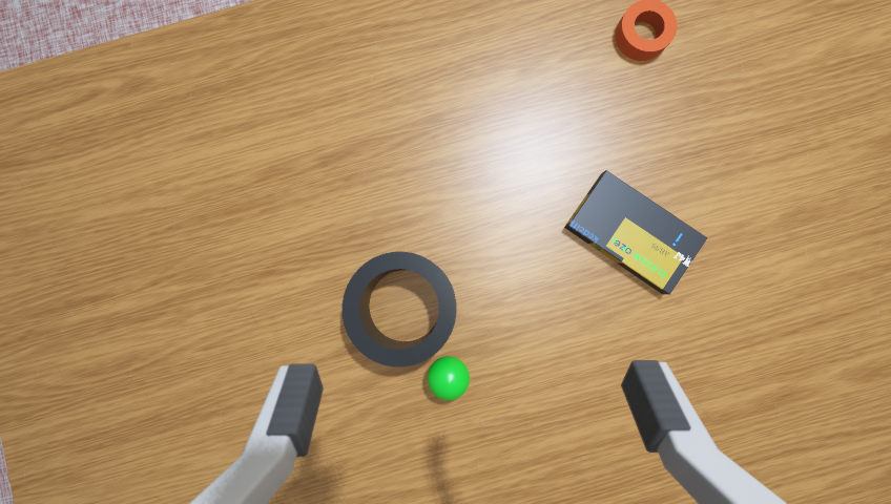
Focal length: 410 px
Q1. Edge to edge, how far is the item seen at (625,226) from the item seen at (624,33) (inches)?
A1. 5

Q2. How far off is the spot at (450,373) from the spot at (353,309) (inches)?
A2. 4

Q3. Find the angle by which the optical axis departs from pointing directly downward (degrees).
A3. 4

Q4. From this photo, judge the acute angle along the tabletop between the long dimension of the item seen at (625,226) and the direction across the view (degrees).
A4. 35

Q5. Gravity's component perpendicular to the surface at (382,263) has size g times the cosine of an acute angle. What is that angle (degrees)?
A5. 0

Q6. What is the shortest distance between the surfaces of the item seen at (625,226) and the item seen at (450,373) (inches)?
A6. 7

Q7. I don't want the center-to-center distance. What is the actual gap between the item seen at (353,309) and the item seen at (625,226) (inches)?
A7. 5

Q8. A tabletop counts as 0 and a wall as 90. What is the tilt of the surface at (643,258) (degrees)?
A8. 0

